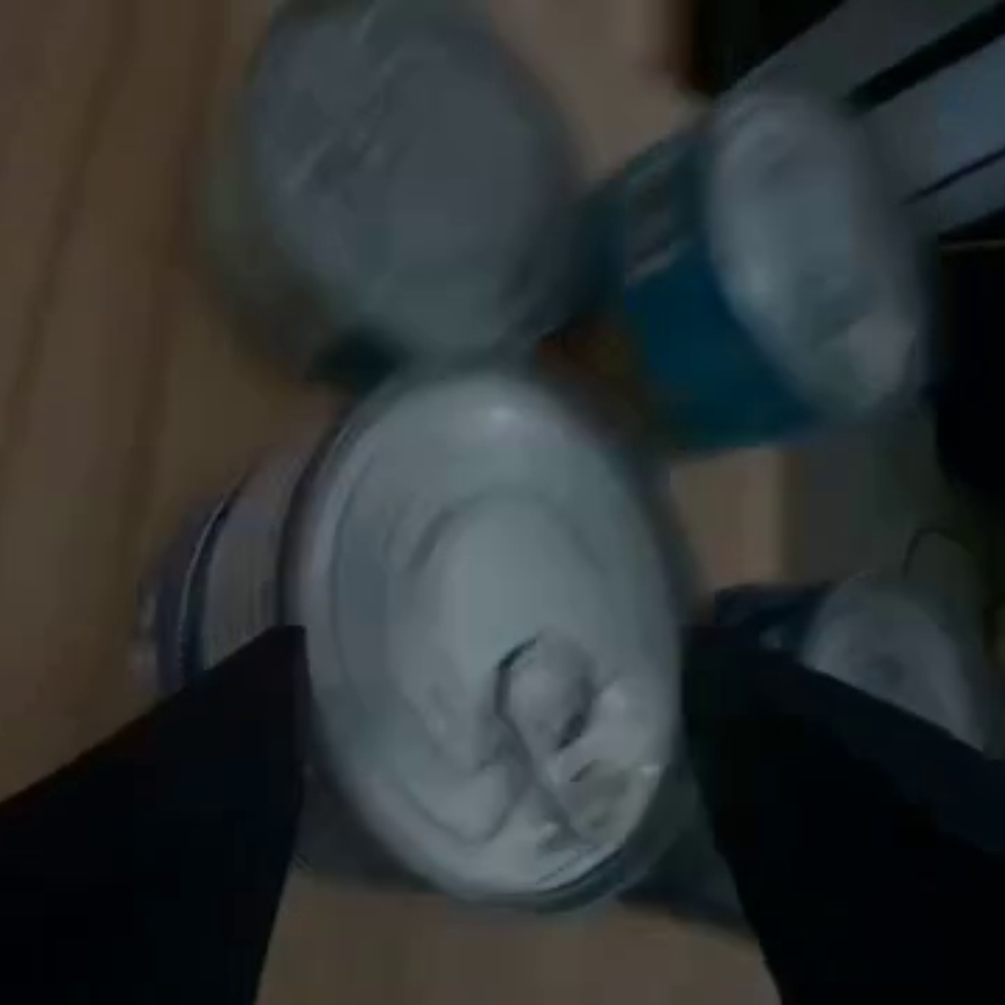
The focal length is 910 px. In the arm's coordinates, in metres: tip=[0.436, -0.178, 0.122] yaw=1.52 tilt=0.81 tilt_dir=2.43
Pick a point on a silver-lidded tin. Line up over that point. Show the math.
Silver-lidded tin: at (453, 540)
Spot straight below the gripper: (366, 675)
Error right in the image: about 0.016 m
Error up in the image: about 0.022 m
Image right, in the arm's axes = (cos(yaw), sin(yaw)) = (cos(1.52), sin(1.52)) = (0.051, 0.999)
Image up, in the arm's axes = (-sin(yaw), cos(yaw)) = (-0.999, 0.051)
Move = error right * image right + error up * image up = 0.016 * (0.051, 0.999) + 0.022 * (-0.999, 0.051) = (-0.021, 0.017) m
New position = tip + move = (0.436, -0.178) + (-0.021, 0.017) = (0.415, -0.161) m
Length of the move = sqrt((-0.021)^2 + 0.017^2) = 0.027 m
Already lined up (within 0.02 m)? 0.027 >= 0.02, so no
